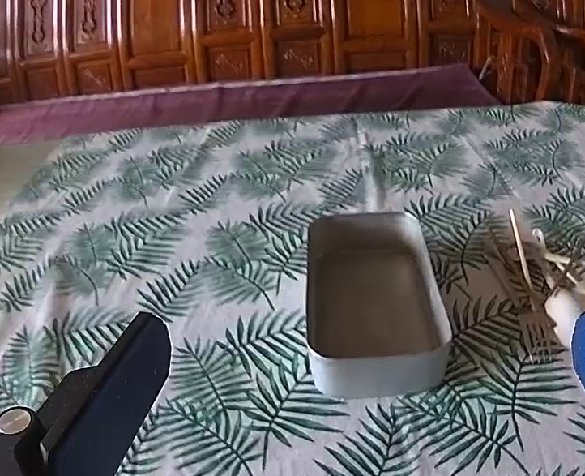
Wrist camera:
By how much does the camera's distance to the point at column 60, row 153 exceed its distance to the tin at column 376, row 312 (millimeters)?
398 mm
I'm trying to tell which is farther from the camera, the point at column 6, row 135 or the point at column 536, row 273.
The point at column 6, row 135
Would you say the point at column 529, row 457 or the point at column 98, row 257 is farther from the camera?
The point at column 98, row 257
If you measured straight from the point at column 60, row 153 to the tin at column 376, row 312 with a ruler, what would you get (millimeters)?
712 mm
